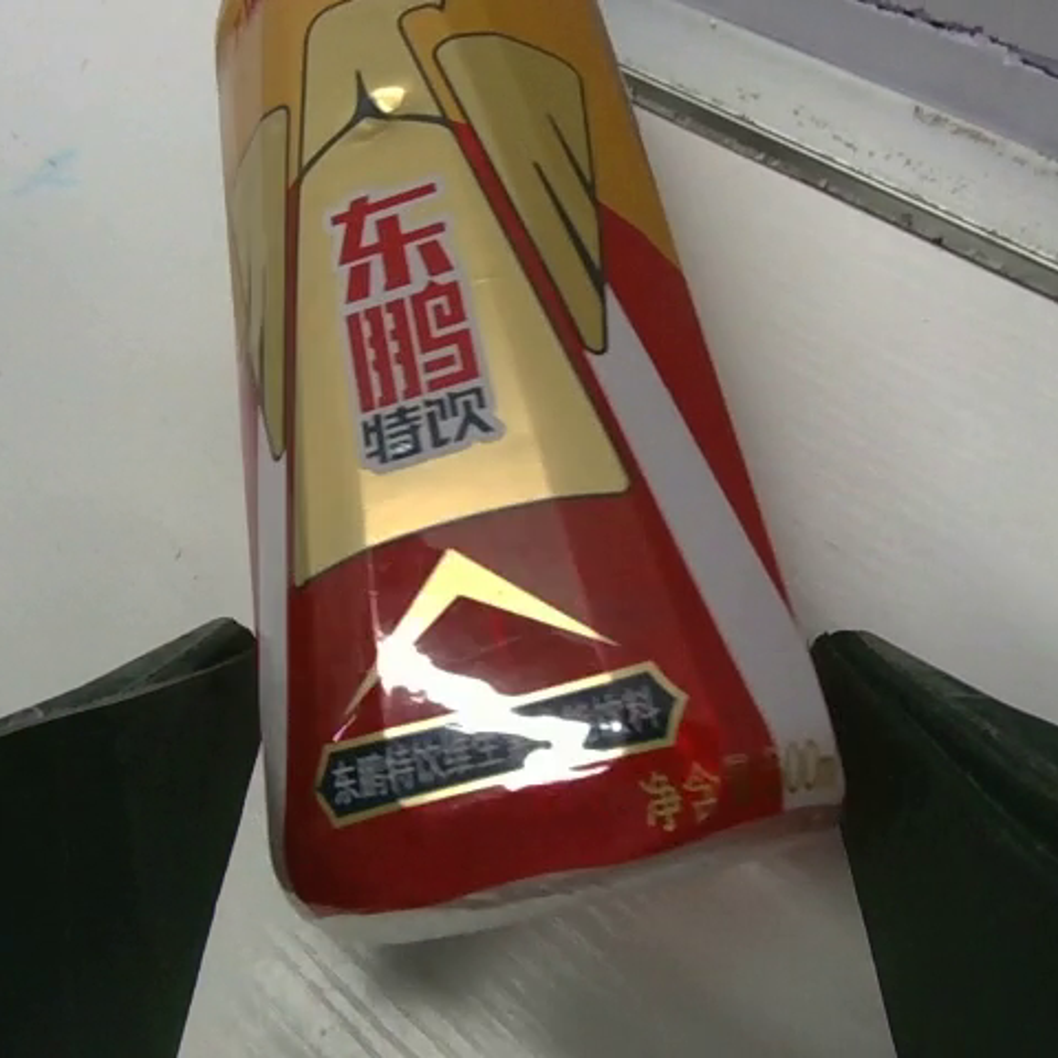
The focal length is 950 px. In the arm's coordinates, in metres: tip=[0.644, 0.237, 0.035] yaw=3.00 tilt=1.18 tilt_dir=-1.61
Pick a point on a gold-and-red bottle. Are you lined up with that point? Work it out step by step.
Gold-and-red bottle: at (466, 400)
Where the gripper would land if lowered straight down: (536, 641)
Gap right in the picture ~ 0.002 m
Gap up in the picture ~ 0.022 m
Picture right, in the arm's axes = (cos(yaw), sin(yaw)) = (cos(3.00), sin(3.00)) = (-0.990, 0.141)
Picture up, in the arm's axes = (-sin(yaw), cos(yaw)) = (-0.141, -0.990)
Move = gap right * picture right + gap up * picture up = 0.002 * (-0.990, 0.141) + 0.022 * (-0.141, -0.990) = (-0.005, -0.021) m
New position = tip + move = (0.644, 0.237) + (-0.005, -0.021) = (0.639, 0.216) m
Distance to move = sqrt((-0.005)**2 + (-0.021)**2) = 0.022 m
Lined up (within 0.02 m)? 0.022 >= 0.02, so no
